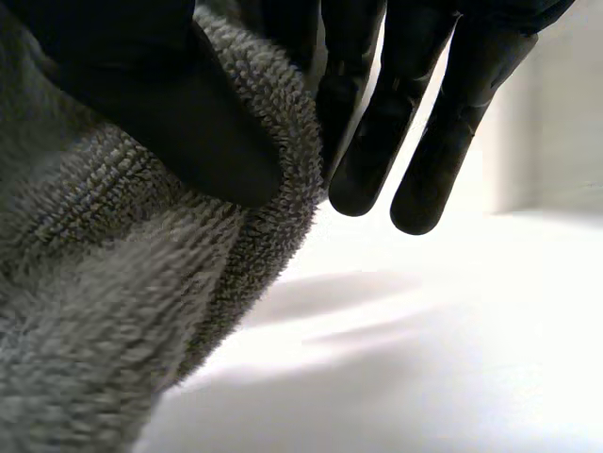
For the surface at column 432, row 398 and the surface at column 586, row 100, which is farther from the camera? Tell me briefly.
Looks like the surface at column 586, row 100.
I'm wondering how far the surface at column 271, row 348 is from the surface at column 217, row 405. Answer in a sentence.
That's roughly 81 mm.
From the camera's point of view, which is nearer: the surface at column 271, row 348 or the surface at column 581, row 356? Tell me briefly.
Closer: the surface at column 581, row 356
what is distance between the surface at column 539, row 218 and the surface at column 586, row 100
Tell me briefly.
About 224 mm, straight-line.
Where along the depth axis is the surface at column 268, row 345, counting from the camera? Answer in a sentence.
The surface at column 268, row 345 sits about 379 mm away.
